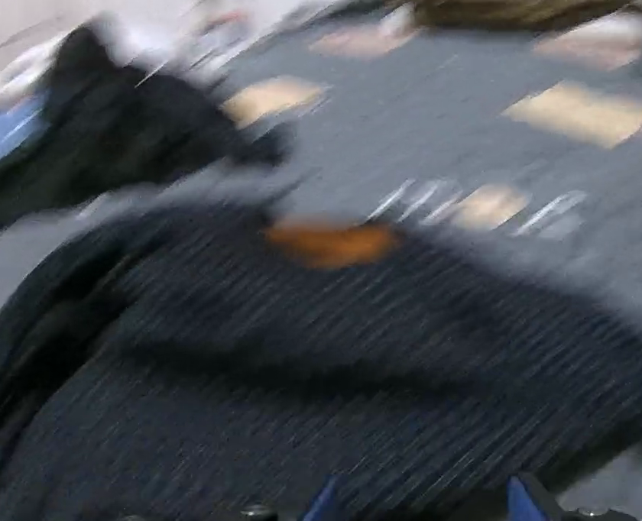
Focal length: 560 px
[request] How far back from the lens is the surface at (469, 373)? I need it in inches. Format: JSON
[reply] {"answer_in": 12.1}
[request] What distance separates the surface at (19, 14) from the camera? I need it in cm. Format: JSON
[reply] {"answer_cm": 203.1}
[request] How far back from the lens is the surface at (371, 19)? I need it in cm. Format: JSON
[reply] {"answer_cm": 156.8}
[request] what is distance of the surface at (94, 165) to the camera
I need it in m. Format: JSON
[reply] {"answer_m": 0.683}
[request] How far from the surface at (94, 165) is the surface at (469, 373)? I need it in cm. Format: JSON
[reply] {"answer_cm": 56.4}
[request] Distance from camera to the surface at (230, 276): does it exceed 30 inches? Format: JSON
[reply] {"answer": false}
